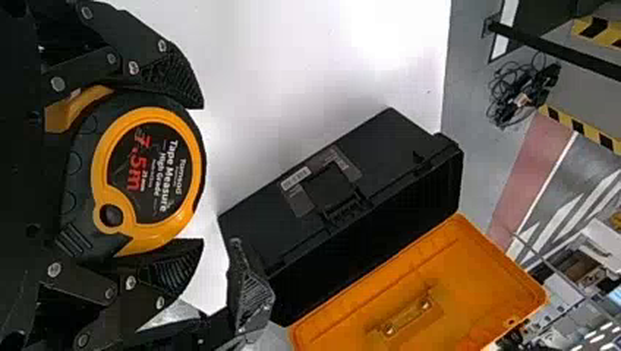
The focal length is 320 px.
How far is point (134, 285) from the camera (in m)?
0.121
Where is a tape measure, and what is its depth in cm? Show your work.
Location: (135, 173)
Edges: (121, 93), (135, 253)
Apparent size = sqrt((135 - 121)^2 + (253 - 93)^2) = 161 px
Actual size: about 6.7 cm
Depth = focal length * actual size / apparent size = 320 * 6.7 / 161 = 13.3 cm
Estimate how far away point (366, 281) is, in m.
0.563
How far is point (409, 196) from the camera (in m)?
0.565
